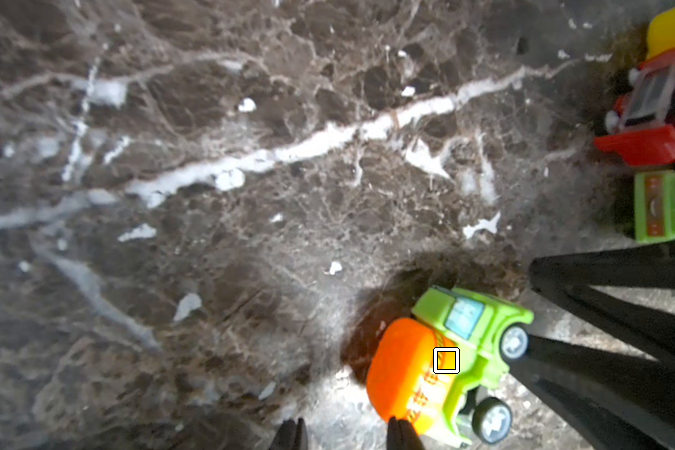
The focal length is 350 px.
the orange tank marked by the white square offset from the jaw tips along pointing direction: 16 mm
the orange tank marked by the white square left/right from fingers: 29 mm to the right
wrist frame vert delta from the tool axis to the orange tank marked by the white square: 10 mm up
